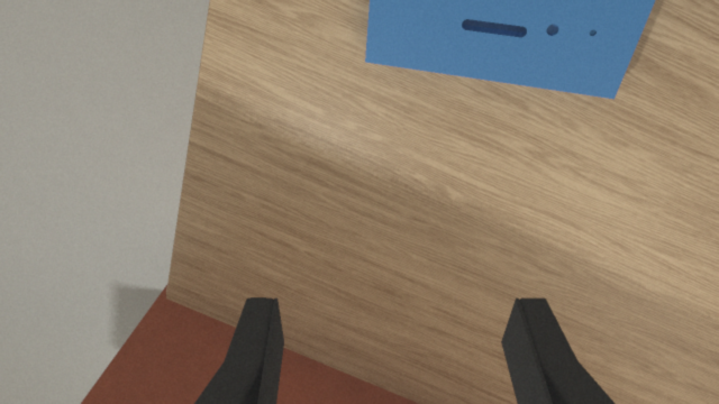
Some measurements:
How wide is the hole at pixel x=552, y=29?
0.4 inches
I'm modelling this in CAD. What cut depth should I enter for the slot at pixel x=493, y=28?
0.6 inches
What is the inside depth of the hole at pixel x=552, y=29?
0.2 inches
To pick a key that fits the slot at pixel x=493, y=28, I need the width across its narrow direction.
0.4 inches
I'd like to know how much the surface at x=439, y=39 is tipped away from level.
0 deg
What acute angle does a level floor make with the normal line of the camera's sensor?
51 deg
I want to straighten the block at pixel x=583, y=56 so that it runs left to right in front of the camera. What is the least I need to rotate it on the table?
4 deg
